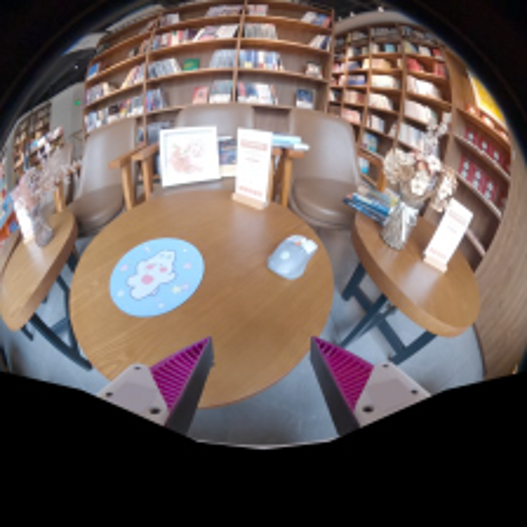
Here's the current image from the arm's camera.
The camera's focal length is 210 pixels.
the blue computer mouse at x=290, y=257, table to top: 4.2 cm
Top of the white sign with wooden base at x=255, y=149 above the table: 20.1 cm
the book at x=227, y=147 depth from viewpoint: 90.6 cm
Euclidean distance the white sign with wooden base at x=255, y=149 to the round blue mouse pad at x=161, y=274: 37.1 cm
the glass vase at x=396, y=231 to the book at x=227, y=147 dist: 85.5 cm
